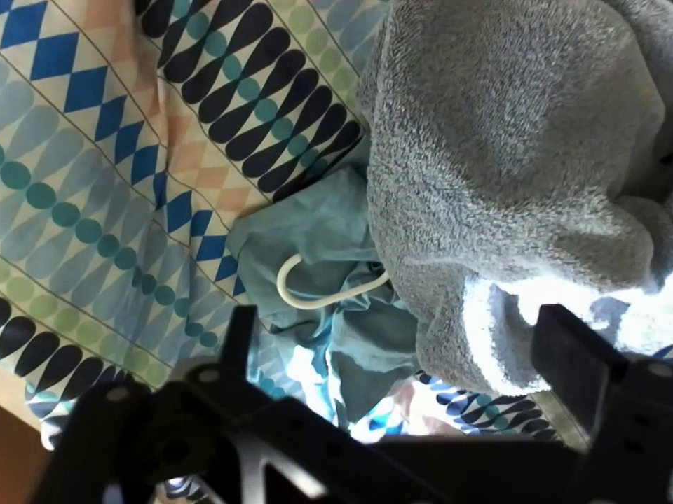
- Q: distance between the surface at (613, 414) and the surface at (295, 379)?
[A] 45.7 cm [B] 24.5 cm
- [A] 45.7 cm
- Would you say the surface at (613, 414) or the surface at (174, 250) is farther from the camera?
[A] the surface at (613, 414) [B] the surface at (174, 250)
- [B] the surface at (174, 250)
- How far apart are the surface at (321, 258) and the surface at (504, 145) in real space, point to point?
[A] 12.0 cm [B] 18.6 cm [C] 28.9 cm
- [B] 18.6 cm
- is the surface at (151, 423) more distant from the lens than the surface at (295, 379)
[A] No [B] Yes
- [A] No
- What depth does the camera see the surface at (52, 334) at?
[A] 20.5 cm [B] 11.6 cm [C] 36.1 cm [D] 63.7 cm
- [C] 36.1 cm
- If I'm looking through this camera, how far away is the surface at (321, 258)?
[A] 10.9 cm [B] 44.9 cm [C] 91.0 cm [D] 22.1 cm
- [B] 44.9 cm
